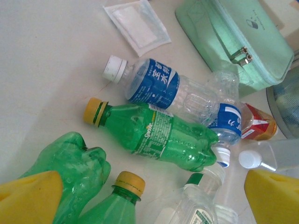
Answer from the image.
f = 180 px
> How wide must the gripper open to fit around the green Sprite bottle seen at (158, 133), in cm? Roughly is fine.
5 centimetres, roughly.
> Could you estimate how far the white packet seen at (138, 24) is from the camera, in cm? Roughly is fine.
Maybe 32 centimetres.
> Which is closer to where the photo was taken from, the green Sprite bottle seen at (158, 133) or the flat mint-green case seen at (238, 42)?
The green Sprite bottle, it seems.
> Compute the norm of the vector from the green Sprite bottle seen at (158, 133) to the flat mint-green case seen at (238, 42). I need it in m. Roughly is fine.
approx 0.25 metres
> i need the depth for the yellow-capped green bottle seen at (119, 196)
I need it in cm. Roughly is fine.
About 17 centimetres from the camera.
